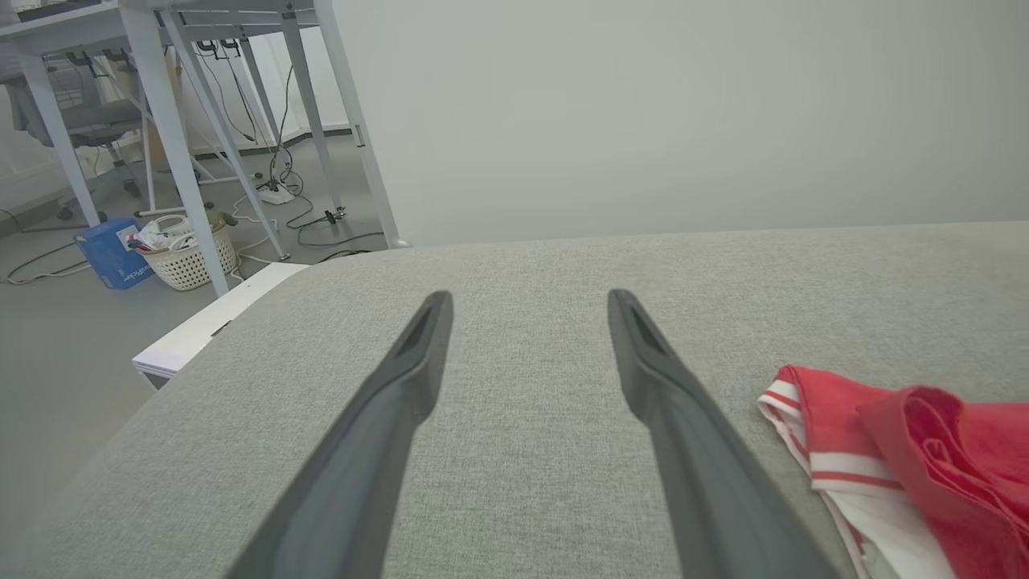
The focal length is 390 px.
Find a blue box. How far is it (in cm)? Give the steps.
Location: (108, 254)
Edges: (101, 223), (134, 285)
Size in pixels = sqrt((134 - 101)^2 + (285 - 223)^2) = 70 px
Actual size: about 22.7 cm
Distance = focal length * actual size / size in pixels = 390 * 22.7 / 70 = 126.5 cm
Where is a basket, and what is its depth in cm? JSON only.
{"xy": [188, 258], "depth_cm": 117.6}
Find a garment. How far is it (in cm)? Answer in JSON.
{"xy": [925, 449], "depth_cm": 14.0}
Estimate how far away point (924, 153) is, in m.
0.52
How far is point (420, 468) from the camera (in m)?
0.22
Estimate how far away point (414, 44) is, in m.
0.55
